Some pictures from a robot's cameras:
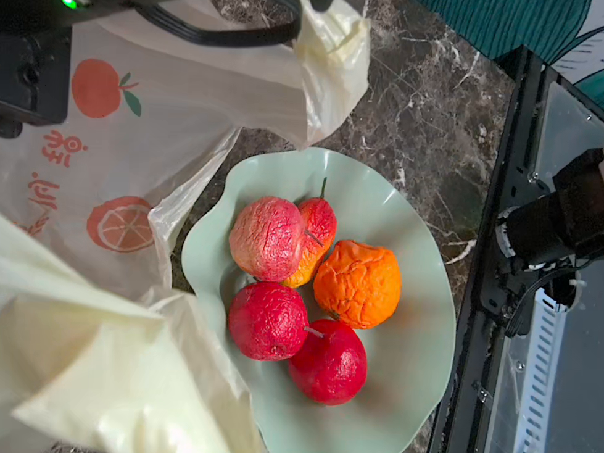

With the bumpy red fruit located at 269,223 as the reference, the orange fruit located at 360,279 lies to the right in the picture.
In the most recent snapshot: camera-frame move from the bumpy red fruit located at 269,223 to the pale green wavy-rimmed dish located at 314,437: 1 inch to the right, 5 inches down and 0 inches forward
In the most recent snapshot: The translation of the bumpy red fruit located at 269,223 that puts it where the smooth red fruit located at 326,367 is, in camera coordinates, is 2 inches to the right, 4 inches down and 1 inch forward.
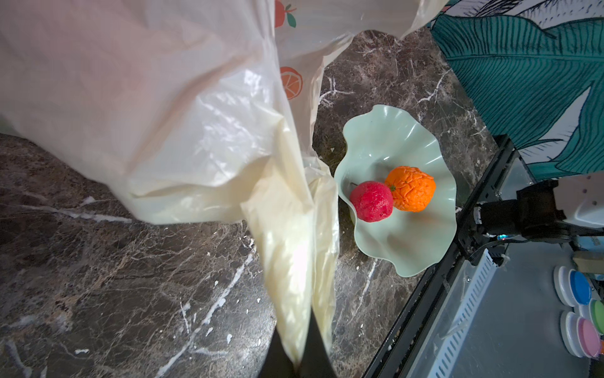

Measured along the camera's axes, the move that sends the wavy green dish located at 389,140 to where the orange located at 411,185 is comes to 1 inch to the right, 3 inches down and 2 inches back.
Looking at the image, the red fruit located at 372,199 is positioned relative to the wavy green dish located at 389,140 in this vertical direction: down.
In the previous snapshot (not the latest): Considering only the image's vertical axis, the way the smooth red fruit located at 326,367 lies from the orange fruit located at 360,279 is down.
